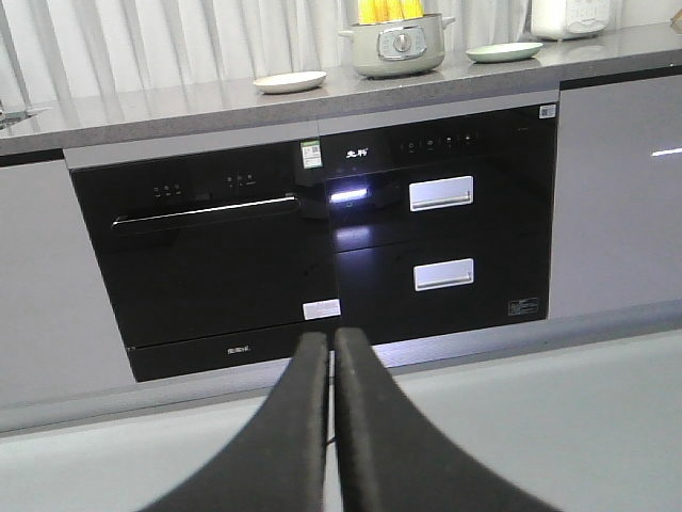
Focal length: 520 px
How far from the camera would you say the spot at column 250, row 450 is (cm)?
That's 7.3 cm.
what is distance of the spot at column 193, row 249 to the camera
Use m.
1.380 m.
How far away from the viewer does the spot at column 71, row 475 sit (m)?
It's roughly 1.428 m from the lens.
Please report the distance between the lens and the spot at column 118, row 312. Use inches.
About 56.9 in from the camera.
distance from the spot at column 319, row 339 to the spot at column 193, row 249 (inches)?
About 51.8 in apart.
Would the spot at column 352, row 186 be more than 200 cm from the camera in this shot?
nope
